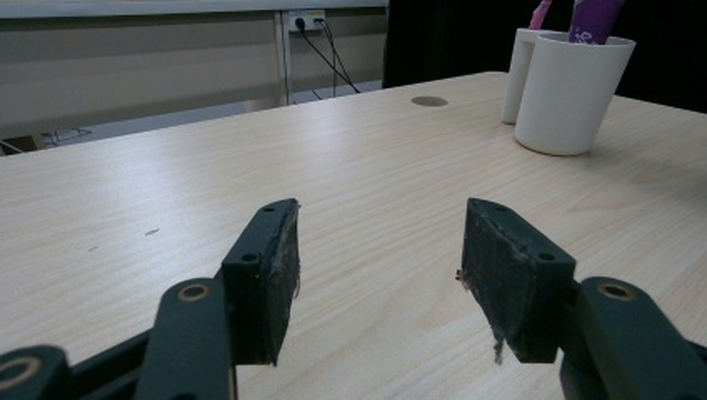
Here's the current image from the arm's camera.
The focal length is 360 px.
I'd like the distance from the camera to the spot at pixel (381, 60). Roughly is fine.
Around 187 centimeters.
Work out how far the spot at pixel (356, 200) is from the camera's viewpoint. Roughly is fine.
That's 27 centimeters.
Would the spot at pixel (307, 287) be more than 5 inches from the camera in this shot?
yes
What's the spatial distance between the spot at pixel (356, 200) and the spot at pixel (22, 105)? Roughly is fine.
About 144 centimeters apart.
